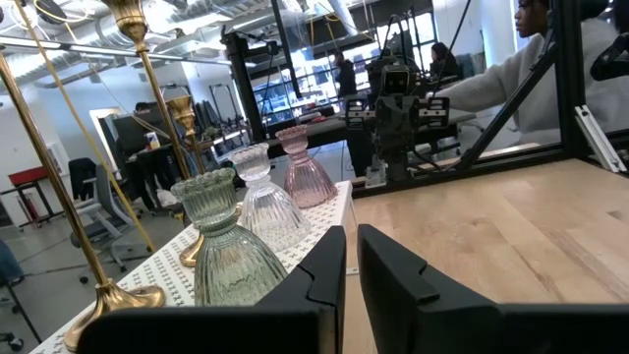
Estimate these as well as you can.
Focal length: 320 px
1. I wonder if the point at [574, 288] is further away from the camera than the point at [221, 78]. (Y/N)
N
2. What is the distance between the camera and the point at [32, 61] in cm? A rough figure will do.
465
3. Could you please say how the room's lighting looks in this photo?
Bright indoor lighting, with daylight from windows.
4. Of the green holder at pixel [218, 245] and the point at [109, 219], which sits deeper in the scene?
point at [109, 219]
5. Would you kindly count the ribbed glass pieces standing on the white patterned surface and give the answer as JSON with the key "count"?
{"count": 3}
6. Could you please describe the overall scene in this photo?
The photo shows an indoor workspace with ribbed glass pieces and tall gold-coloured stands on a white patterned surface beside a light wooden tabletop. Dark gripper fingers reach in from the bottom edge, and a black frame with mechanical equipment stands behind the table. People, desks and chairs can be seen in the background.
